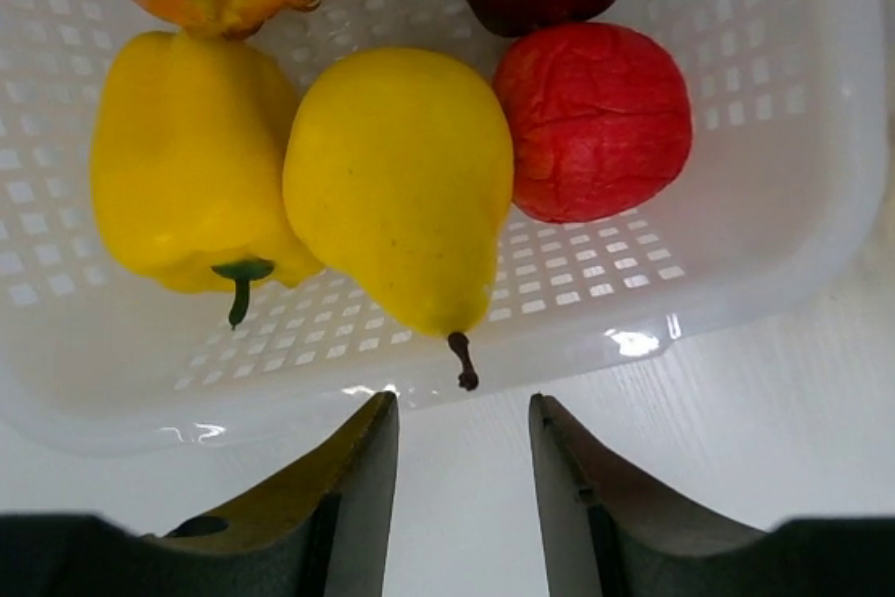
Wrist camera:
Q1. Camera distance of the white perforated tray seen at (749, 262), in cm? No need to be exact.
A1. 17 centimeters.

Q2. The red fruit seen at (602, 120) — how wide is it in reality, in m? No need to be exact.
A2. 0.06 meters.

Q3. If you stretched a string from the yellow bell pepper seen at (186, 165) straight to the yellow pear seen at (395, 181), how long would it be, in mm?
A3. 70 millimeters.

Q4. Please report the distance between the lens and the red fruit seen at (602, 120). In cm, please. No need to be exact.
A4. 19 centimeters.

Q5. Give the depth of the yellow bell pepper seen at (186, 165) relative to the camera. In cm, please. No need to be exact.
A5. 19 centimeters.

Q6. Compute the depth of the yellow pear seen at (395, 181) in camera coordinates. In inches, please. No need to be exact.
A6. 7 inches.

